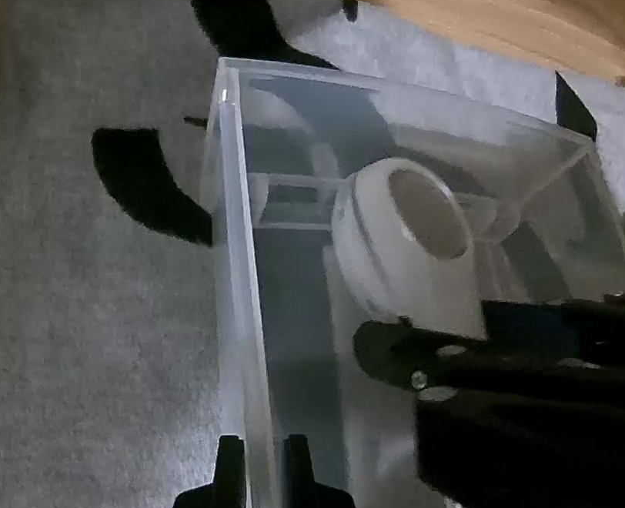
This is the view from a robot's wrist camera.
camera range to point <6, 15> = 5.4 inches
camera-to-point <299, 235> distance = 7.9 inches
point <585, 65> depth estimate = 15.1 inches
